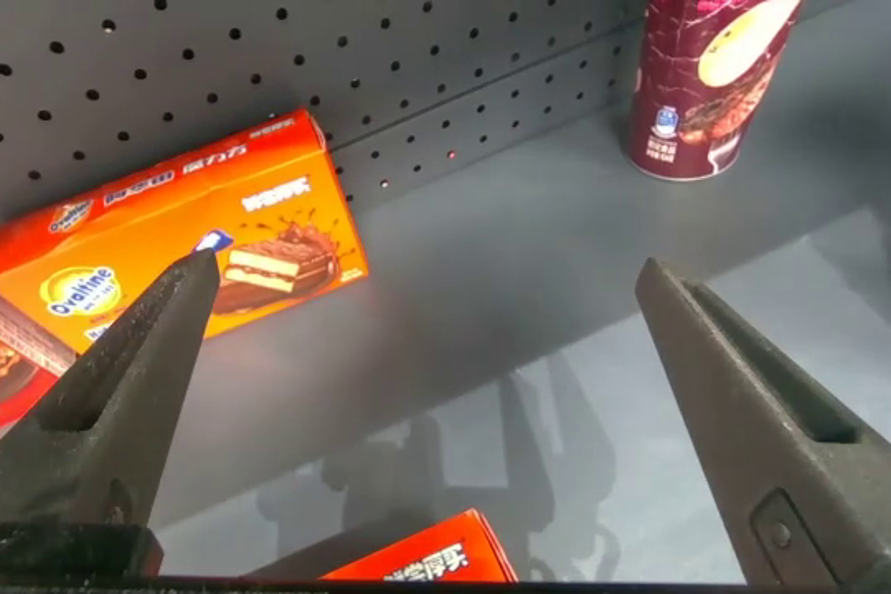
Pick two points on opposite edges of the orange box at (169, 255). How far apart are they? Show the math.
True size ≈ 17.4 cm
Edge pixels: (23, 311), (340, 190)
Apparent size = sqrt((340 - 23)^2 + (311 - 190)^2) = 339 px
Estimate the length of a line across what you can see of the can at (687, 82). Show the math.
True size ≈ 6.7 cm
Edge pixels: (637, 75), (762, 94)
Apparent size = sqrt((762 - 637)^2 + (94 - 75)^2) = 126 px
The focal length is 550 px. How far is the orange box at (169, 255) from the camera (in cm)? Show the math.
Depth = focal length * true size / apparent size = 550 * 17.4 / 339 = 28.2 cm
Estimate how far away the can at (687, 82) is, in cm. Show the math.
Depth = focal length * true size / apparent size = 550 * 6.7 / 126 = 29.2 cm
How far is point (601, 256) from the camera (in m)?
0.325
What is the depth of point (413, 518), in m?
0.259
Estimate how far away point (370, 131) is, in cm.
33.9
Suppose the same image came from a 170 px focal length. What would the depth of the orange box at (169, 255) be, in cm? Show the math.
Depth = focal length * true size / apparent size = 170 * 17.4 / 339 = 8.7 cm
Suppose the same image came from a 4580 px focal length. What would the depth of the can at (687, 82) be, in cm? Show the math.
Depth = focal length * true size / apparent size = 4580 * 6.7 / 126 = 243.5 cm
